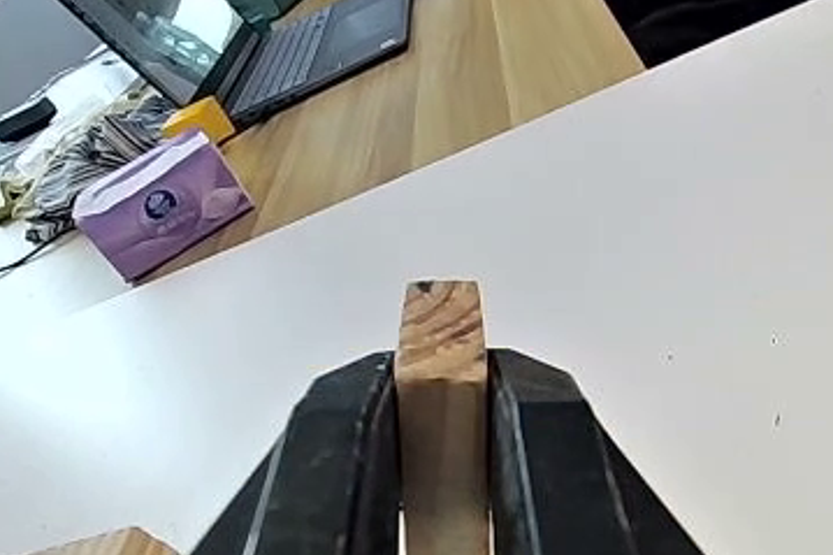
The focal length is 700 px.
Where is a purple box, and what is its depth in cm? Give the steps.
Position in the image: (177, 193)
Edge pixels: (95, 244), (225, 163)
Span in the image = sqrt((225 - 95)**2 + (244 - 163)**2) = 153 px
Physical span ~ 12.2 cm
Distance from the camera = focal length * physical span / span in the image = 700 * 12.2 / 153 = 55.8 cm
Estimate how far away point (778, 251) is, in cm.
27.4
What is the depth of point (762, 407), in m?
0.227
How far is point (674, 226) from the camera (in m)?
0.312
